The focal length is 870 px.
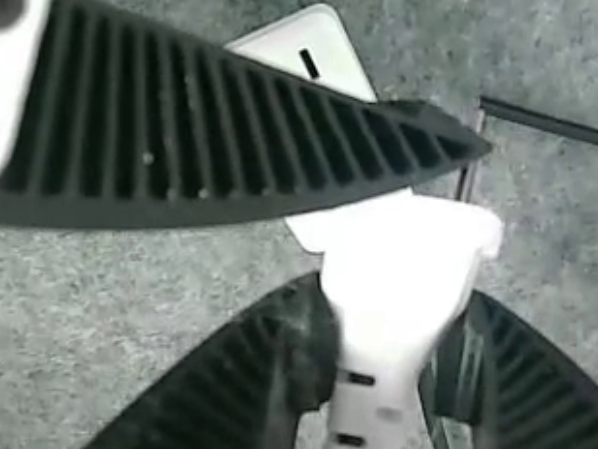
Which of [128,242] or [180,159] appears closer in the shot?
[180,159]

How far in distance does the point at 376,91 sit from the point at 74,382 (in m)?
0.104

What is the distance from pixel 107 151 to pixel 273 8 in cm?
12.3

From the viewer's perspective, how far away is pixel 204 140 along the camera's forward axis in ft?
0.291

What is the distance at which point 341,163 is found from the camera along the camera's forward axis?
98mm

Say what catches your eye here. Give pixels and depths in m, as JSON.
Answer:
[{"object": "white two-prong plug", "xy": [388, 287], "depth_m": 0.111}]

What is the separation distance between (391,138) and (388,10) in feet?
0.336

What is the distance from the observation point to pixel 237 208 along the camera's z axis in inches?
3.58

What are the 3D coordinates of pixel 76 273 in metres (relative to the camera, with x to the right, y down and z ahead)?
(-0.052, 0.011, 0.221)

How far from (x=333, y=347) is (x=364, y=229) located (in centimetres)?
1.6

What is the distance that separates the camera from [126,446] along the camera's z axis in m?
0.093

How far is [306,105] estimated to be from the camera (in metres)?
0.097

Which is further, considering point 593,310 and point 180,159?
point 593,310

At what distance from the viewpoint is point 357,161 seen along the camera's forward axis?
101 millimetres

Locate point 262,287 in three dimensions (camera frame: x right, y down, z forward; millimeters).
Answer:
(-9, 15, 220)

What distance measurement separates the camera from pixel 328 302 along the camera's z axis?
0.114 meters

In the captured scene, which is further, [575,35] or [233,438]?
[575,35]

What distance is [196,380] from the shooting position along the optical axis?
0.103 m
